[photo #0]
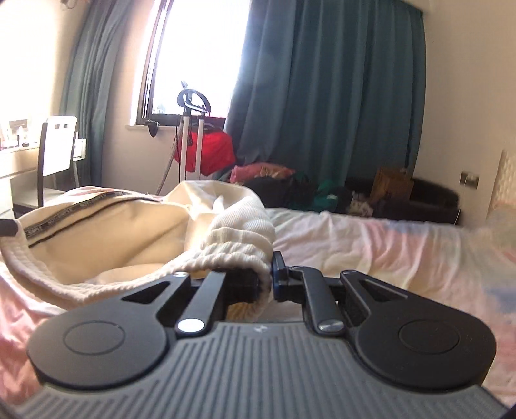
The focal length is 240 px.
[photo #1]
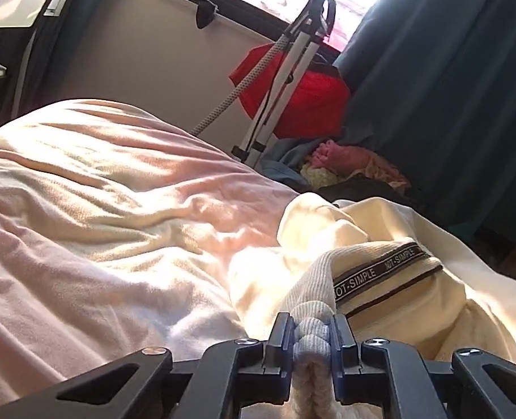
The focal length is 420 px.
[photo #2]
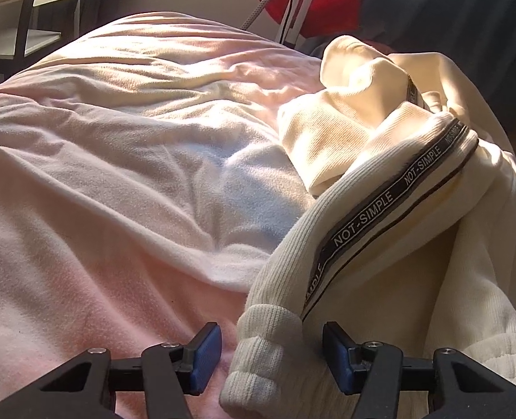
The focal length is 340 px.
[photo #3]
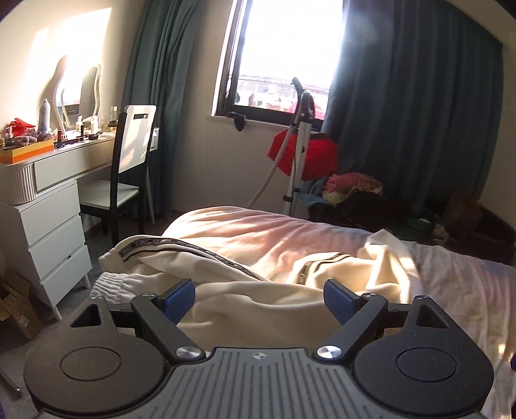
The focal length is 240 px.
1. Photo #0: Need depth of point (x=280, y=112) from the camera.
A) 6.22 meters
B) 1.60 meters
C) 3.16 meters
B
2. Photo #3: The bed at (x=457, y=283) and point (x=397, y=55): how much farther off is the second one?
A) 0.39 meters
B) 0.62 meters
B
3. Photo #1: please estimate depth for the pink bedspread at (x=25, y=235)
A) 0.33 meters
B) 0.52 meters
A
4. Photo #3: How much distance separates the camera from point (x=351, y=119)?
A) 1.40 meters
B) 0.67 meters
A
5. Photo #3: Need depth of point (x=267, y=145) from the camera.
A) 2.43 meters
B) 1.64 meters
B
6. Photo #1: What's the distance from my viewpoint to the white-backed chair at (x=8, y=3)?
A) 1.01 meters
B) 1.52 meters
A
